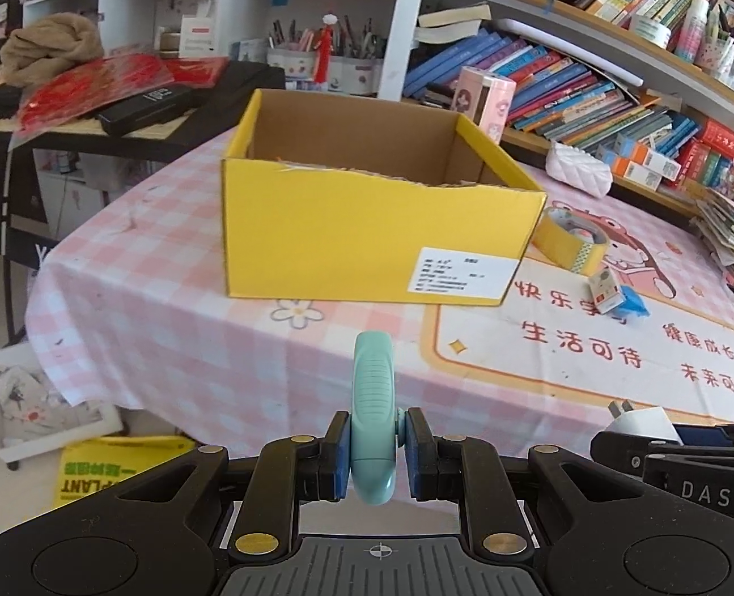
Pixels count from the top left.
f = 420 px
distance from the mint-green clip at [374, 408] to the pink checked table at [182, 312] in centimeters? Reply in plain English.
The 3D distance between the mint-green clip at [374, 408] and the pink checked table at [182, 312] comes to 23.7 centimeters.
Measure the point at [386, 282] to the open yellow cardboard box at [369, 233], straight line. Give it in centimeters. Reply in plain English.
In the real scene, the point at [386, 282] and the open yellow cardboard box at [369, 233] are separated by 4.9 centimeters, point to point.
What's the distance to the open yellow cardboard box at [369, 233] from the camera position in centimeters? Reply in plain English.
Along the camera's viewing axis, the open yellow cardboard box at [369, 233] is 30.1 centimeters out.
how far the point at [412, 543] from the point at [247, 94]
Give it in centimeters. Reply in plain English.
As the crow flies, the point at [412, 543] to the point at [247, 94] is 76.8 centimeters.
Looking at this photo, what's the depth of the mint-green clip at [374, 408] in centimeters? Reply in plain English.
In camera coordinates, the mint-green clip at [374, 408] has a depth of 12.8 centimeters.
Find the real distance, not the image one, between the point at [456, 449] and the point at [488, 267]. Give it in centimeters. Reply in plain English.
The distance separating the point at [456, 449] and the point at [488, 267] is roughly 26.0 centimeters.
